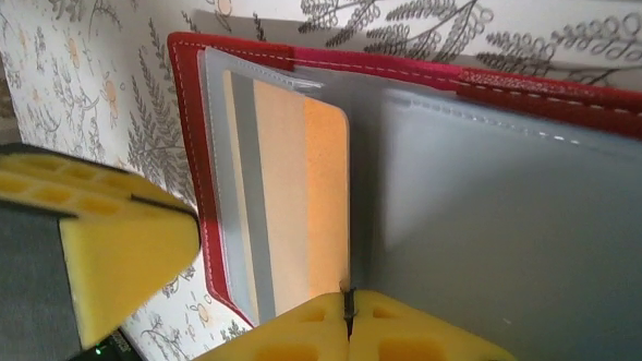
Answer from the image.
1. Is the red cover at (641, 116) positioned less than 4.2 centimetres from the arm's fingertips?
No
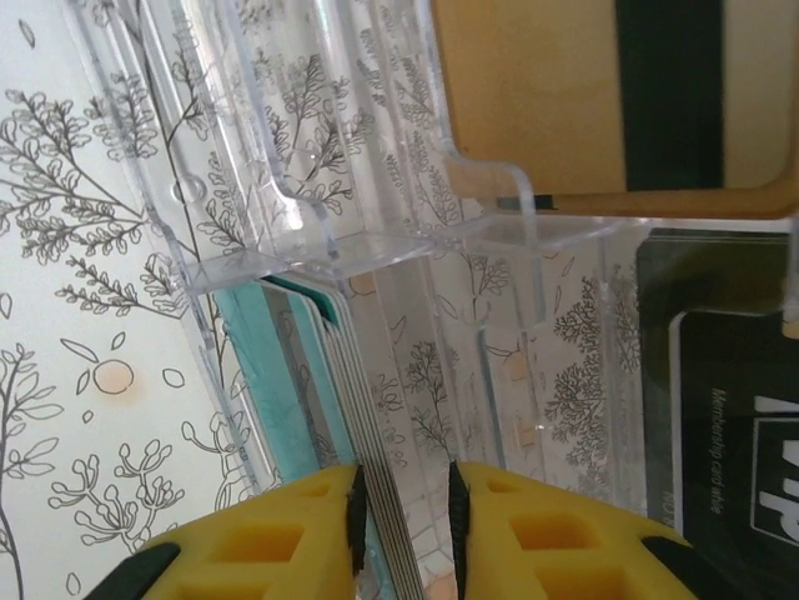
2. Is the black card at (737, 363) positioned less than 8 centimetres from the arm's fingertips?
Yes
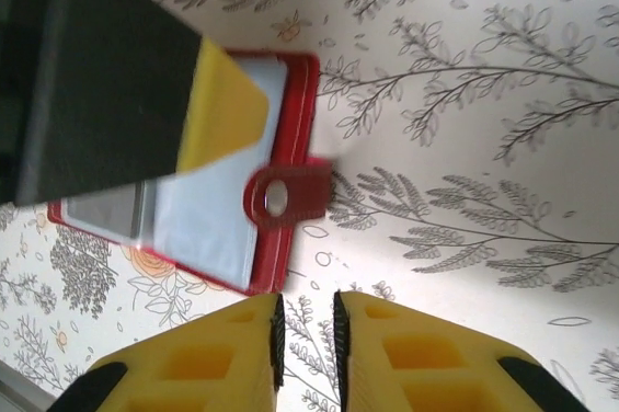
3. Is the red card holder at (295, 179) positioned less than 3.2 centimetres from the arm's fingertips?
No
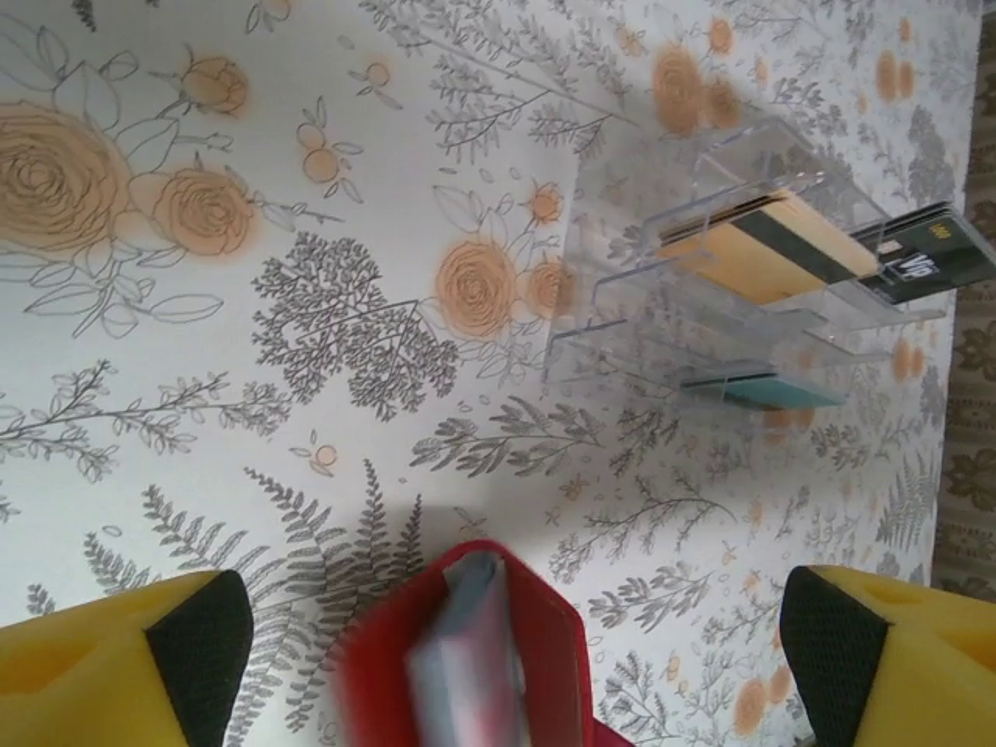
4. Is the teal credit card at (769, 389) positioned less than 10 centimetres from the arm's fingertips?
No
